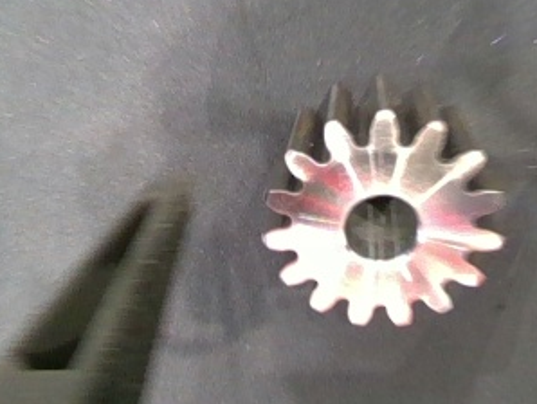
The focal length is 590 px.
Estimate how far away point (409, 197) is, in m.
0.11
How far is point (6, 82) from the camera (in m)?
0.14
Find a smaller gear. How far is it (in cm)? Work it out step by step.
Location: (382, 235)
Endpoints: (285, 157), (481, 274)
Apparent span = √((481 − 285)² + (274 − 157)²) = 228 px
True span ≈ 4.8 cm
Distance from the camera = focal length × true span ÷ apparent span = 590 × 4.8 ÷ 228 = 12.4 cm
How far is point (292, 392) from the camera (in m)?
0.18
